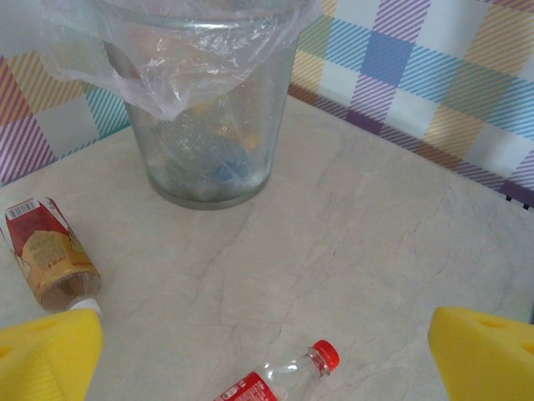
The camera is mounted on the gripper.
From the wrist camera view, how far is the red-labelled bottle at column 288, row 380 from the fingertips? Roughly is fine.

approximately 12 inches

How much does the wrist need to advance for the fingertips to be even with the red cap? Roughly is fine.

approximately 6 inches

Left or right: which way must the jaws travel to line up with the red cap?

right

What is the up/down distance the TCP must travel in the tool frame to align with the red cap? Roughly is fine.

down: 8 inches

